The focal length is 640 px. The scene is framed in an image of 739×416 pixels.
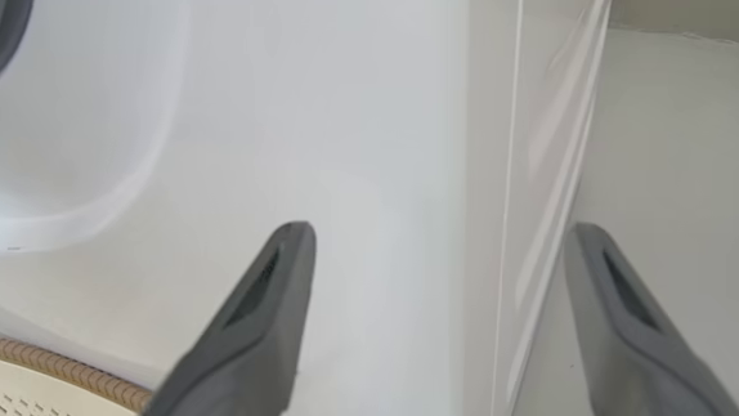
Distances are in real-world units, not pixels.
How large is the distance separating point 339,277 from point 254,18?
0.097 meters

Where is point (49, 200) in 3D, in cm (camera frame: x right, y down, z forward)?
(-15.1, -0.4, 30.7)

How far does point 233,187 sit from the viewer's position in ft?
0.705

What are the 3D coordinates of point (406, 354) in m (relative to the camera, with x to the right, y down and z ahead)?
(0.014, 0.056, 0.240)

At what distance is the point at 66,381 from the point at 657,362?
0.393 metres

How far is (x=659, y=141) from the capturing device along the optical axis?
0.728 meters

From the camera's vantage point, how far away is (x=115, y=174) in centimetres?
26.7

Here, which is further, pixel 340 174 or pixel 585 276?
pixel 340 174

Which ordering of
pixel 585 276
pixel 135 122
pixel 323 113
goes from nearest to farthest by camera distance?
pixel 585 276 → pixel 323 113 → pixel 135 122

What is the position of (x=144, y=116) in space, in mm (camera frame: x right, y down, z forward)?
(-82, -33, 235)

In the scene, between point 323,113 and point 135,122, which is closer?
point 323,113

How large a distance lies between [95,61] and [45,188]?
99mm

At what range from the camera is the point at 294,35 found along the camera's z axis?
161 mm

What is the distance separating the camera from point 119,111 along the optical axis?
243 mm

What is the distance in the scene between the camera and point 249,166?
0.669ft

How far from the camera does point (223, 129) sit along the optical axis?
7.76 inches

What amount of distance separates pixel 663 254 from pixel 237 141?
0.524 metres

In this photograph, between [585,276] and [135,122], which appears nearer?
[585,276]

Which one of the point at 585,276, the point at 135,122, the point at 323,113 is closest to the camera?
the point at 585,276

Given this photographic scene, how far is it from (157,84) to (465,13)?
0.405ft

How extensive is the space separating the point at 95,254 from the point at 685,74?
2.622ft

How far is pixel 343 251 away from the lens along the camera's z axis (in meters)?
0.214

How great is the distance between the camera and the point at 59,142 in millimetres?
275
